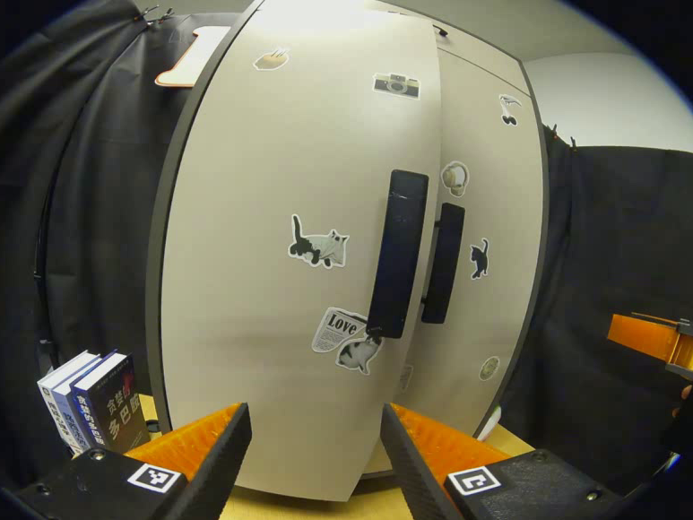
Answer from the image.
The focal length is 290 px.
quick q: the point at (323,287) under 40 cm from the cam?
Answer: yes
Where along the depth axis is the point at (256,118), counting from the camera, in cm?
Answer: ~23.3 cm
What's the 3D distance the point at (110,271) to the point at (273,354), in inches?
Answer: ~20.6 in
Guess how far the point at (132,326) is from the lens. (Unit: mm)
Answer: ~515 mm
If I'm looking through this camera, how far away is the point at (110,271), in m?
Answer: ~0.485 m
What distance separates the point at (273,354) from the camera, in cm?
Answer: ~25.0 cm
